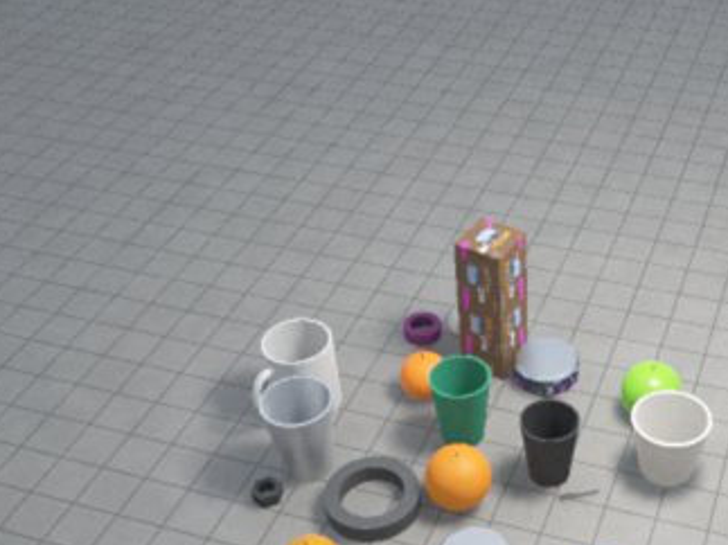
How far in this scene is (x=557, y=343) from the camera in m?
1.410

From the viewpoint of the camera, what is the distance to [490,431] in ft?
4.410

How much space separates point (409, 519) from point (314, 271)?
0.520 metres

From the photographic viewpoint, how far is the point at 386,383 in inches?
56.50

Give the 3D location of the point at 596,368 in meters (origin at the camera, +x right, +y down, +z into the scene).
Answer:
(0.303, 0.125, 1.415)

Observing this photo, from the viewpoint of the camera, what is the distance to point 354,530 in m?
1.217

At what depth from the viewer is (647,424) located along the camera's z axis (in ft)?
4.144

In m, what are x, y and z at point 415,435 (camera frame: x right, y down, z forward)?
(0.063, 0.202, 1.353)

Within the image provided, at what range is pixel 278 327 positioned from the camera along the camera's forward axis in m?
1.396

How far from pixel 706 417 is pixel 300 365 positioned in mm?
484

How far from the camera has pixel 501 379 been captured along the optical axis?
1.414 meters

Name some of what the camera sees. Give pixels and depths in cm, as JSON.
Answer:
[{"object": "cup", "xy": [670, 426], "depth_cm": 126.9}]

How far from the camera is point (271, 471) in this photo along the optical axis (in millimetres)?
1332
